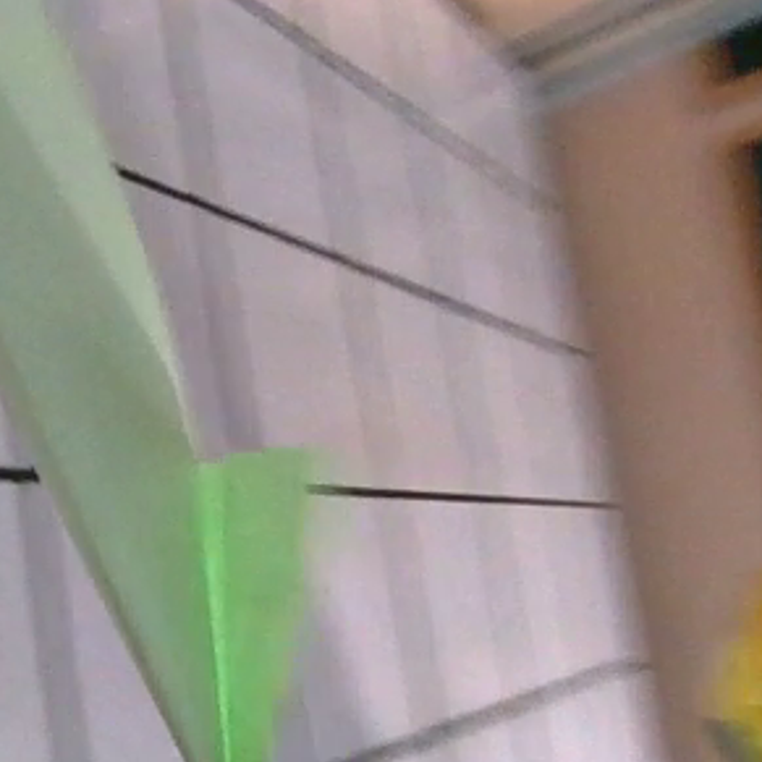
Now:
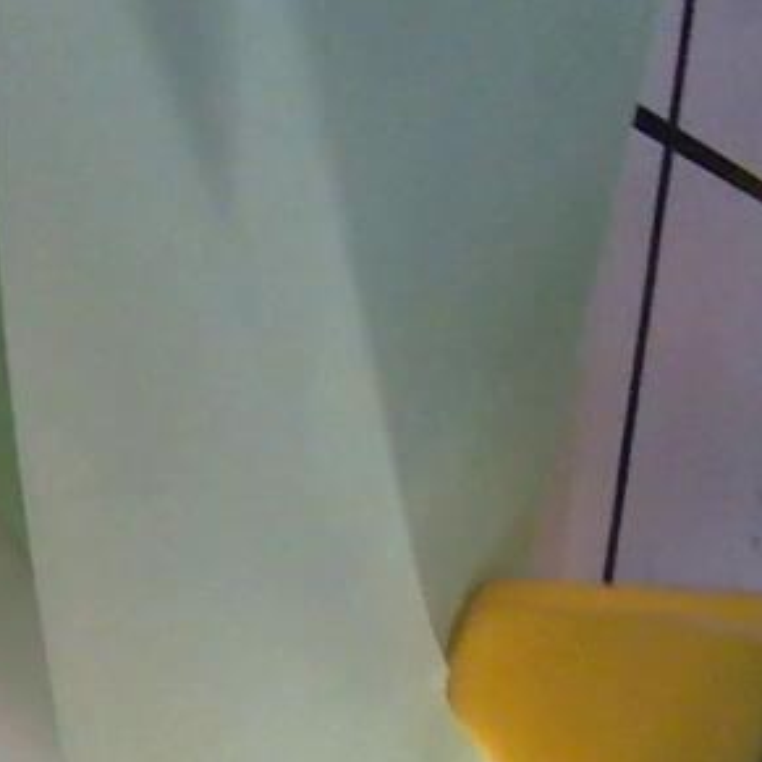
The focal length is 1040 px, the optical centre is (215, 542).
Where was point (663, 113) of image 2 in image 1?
[18, 464]
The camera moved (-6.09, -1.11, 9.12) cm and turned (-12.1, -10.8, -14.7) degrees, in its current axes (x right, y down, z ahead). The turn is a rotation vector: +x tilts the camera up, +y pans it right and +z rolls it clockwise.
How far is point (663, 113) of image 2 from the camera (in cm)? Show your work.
In image 1: (18, 464)
Lens distortion: small
Corrected for the turn = (18, 464) rotated by (12.1, 10.8, 14.7) degrees = (266, 217)
Disparity in x = 266 - 663 = -397 px
Pixels from centre = 266 - 215 = 51 px
Depth = (focal length * move right - pixels from centre * move ahead) / disparity = (1040 * (-6.09) - 51 * 9.12) / (-397) = (-6333.6 - 465.12) / (-397) = -6798.72 / (-397) = 17.1 cm
